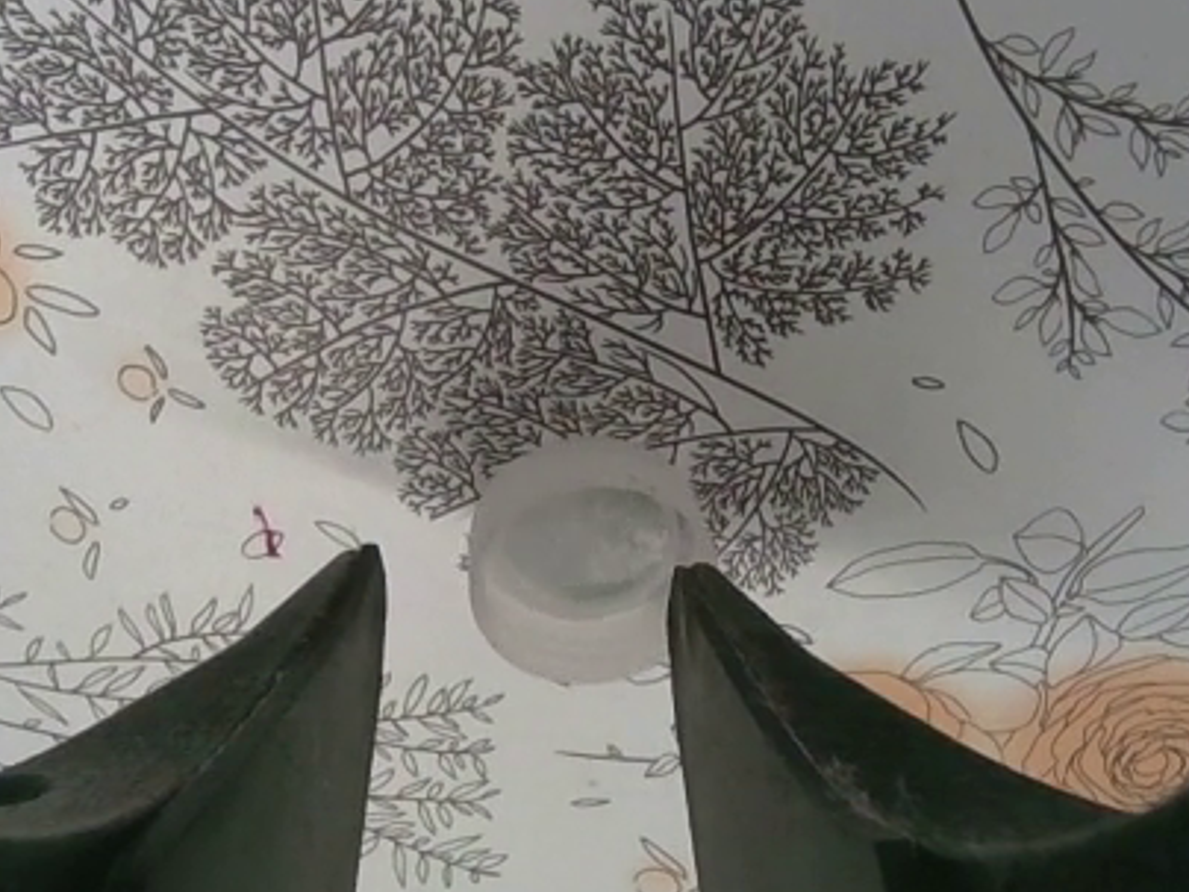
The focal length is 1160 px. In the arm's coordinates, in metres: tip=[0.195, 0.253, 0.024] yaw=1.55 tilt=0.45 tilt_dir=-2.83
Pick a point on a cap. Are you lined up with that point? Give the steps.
Cap: at (587, 563)
Spot straight below the gripper: (543, 522)
Error right in the image ≈ 0.006 m
Error up in the image ≈ -0.007 m
Image right, in the arm's axes = (cos(yaw), sin(yaw)) = (cos(1.55), sin(1.55)) = (0.021, 1.000)
Image up, in the arm's axes = (-sin(yaw), cos(yaw)) = (-1.000, 0.021)
Move = error right × image right + error up × image up = 0.006 × (0.021, 1.000) + (-0.007) × (-1.000, 0.021) = (0.007, 0.006) m
Target = tip + move = (0.195, 0.253) + (0.007, 0.006) = (0.202, 0.259) m
Distance to move = √(0.007² + 0.006²) = 0.009 m
Lined up (within 0.02 m)? 0.009 < 0.02, so yes
